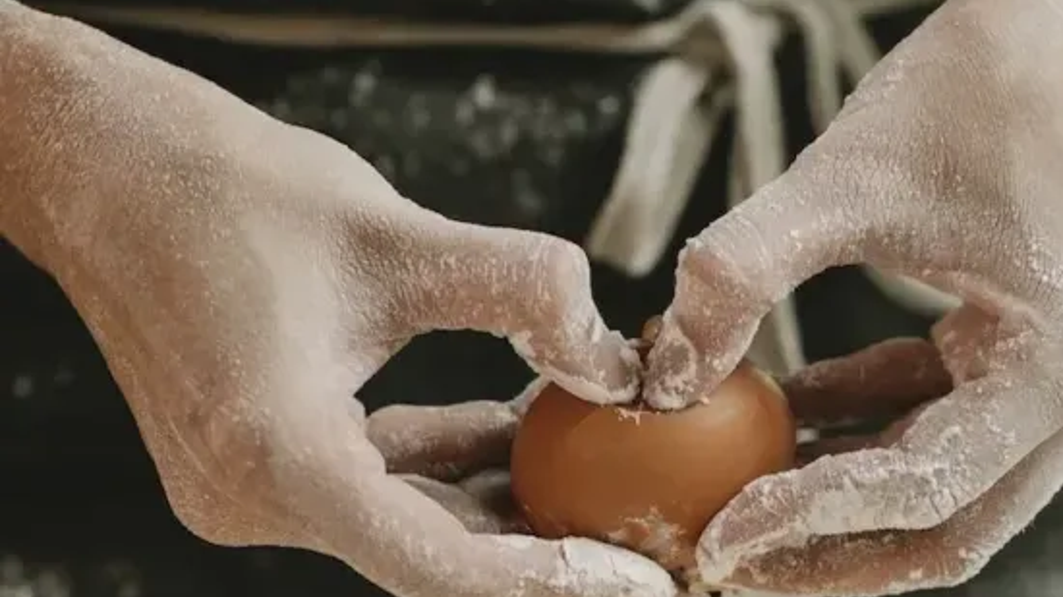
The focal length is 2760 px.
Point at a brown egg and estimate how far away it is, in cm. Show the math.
Location: (648, 464)
Edge pixels: (513, 491), (793, 435)
Size in the image = sqrt((793 - 513)^2 + (491 - 435)^2) = 286 px
Real size: about 5.5 cm
Depth = focal length * real size / size in the image = 2760 * 5.5 / 286 = 53.1 cm
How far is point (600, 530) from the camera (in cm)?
53.3
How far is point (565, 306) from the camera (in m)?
0.51
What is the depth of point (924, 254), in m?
0.53
